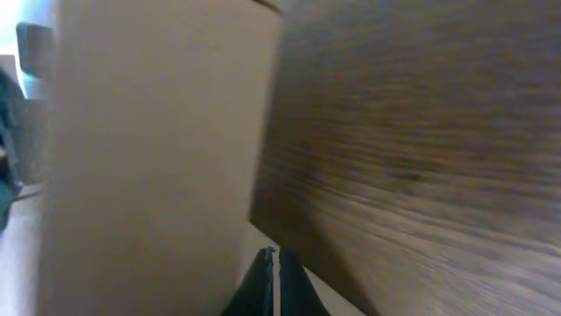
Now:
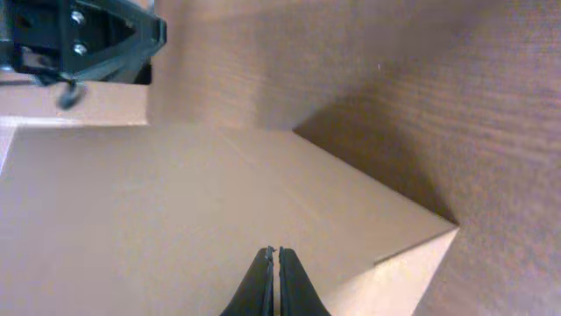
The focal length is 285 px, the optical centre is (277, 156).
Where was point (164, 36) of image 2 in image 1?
moved
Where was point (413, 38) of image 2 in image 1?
[276, 98]
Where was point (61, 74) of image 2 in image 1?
moved
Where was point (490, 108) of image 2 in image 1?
[358, 177]
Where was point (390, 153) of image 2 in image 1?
[292, 229]
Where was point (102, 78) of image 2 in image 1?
moved
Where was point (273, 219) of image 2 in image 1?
out of view
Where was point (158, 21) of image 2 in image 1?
moved
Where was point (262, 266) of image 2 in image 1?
on the gripper
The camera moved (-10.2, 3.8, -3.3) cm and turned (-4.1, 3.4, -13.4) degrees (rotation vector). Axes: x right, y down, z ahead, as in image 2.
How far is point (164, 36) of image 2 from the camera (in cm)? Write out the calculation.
Same point in image 1: it moved, so can't triangulate
Depth ≈ 19.1 cm
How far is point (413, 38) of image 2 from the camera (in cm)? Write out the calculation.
Same point in image 1: (276, 98)
Lens distortion: small
With the camera's turn undone = (276, 98) rotated by (4.1, -3.4, 13.4) degrees = (275, 76)
Parallax in x = 275 − 413 = -138 px
Pixels from centre = 275 − 277 = -2 px
Depth = (focal length × move right − pixels from centre × move ahead) ÷ parallax = (285 × (-10.2) − (-2) × (-3.3)) ÷ (-138) = (-2907 − 6.6) ÷ (-138) = -2913.6 ÷ (-138) = 21.1 cm
